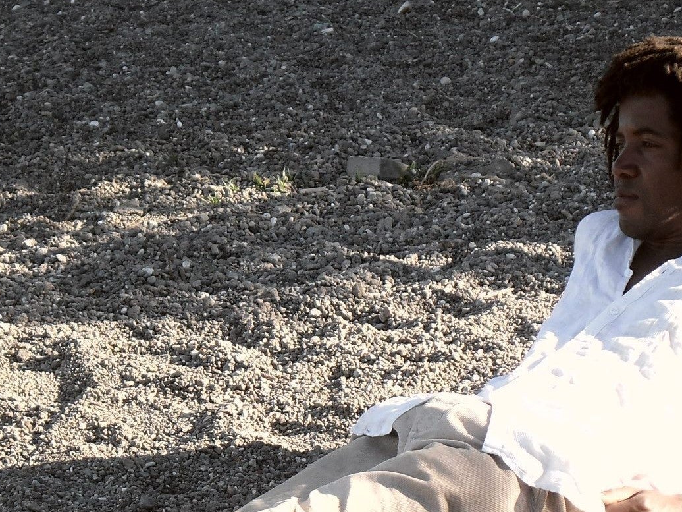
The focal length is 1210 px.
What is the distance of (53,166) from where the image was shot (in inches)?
200

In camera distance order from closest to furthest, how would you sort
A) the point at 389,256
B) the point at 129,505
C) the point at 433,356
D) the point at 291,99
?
the point at 129,505
the point at 433,356
the point at 389,256
the point at 291,99

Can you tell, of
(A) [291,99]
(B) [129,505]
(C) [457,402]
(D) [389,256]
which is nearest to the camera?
(C) [457,402]

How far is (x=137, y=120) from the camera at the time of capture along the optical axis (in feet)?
17.6

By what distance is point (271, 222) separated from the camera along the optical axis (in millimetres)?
4617

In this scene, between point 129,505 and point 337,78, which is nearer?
point 129,505

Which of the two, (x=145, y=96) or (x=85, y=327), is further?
(x=145, y=96)

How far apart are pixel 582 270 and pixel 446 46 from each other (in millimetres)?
3101

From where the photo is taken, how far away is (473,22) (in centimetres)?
609

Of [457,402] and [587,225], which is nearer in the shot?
[457,402]

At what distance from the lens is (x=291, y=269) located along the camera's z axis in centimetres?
429

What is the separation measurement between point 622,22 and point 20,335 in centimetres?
343

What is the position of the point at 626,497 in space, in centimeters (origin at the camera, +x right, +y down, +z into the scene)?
(56, 48, 239)

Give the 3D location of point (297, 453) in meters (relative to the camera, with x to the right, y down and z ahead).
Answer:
(-0.11, 0.52, 3.19)

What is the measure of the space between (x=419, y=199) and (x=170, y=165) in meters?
1.08

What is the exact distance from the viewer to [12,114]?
5.46 m

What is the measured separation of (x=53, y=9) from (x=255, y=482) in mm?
3952

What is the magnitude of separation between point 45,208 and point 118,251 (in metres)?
0.54

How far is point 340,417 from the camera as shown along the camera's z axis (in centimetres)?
338

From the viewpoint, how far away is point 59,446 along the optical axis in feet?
10.7

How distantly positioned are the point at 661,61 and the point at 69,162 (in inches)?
116

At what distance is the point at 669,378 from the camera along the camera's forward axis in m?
2.43

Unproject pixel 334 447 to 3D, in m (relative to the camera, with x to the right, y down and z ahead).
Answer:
(-0.02, 0.51, 3.22)
